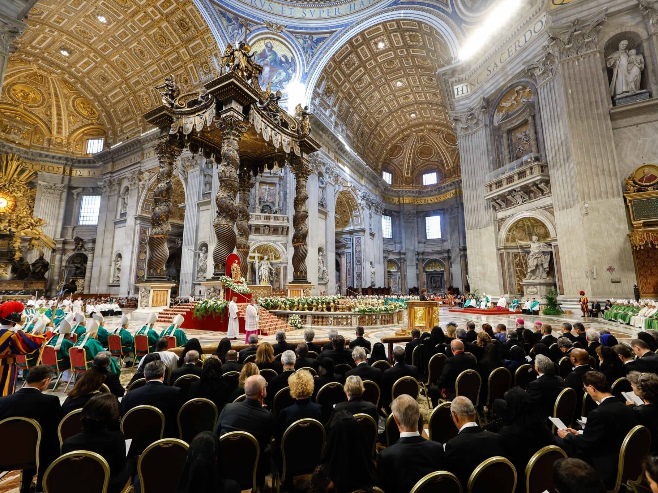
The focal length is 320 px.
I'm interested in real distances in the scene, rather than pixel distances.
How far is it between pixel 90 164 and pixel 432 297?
28.3 metres

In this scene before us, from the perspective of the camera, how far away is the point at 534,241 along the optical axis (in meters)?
14.4

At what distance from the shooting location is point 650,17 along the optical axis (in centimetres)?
1175

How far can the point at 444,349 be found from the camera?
14.5ft

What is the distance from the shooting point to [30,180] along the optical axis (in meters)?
24.3

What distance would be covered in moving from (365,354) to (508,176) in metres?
15.1

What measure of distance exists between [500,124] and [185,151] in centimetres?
1876

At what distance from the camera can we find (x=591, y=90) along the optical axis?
40.4ft

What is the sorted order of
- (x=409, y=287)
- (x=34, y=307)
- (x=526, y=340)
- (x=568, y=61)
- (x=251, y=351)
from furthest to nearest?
(x=409, y=287) → (x=568, y=61) → (x=34, y=307) → (x=526, y=340) → (x=251, y=351)

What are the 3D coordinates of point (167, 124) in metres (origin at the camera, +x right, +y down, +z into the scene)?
(-4.84, -3.69, 9.89)

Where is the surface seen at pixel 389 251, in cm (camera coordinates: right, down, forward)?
(624, 50, 3287)

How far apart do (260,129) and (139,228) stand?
16.5 m

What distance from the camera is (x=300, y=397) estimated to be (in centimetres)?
233

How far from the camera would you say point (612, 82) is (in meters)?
12.4

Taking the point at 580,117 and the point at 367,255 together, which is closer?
the point at 580,117

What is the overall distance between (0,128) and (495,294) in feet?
113

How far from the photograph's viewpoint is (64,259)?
2455cm

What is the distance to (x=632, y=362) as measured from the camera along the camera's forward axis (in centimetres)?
313

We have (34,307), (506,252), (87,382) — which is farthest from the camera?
(506,252)

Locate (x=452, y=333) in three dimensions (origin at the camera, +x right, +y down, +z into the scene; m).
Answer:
(1.83, 1.29, 4.68)

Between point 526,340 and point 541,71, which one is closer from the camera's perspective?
point 526,340

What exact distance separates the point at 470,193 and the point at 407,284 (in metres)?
16.6

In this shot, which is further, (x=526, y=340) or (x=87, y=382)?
(x=526, y=340)
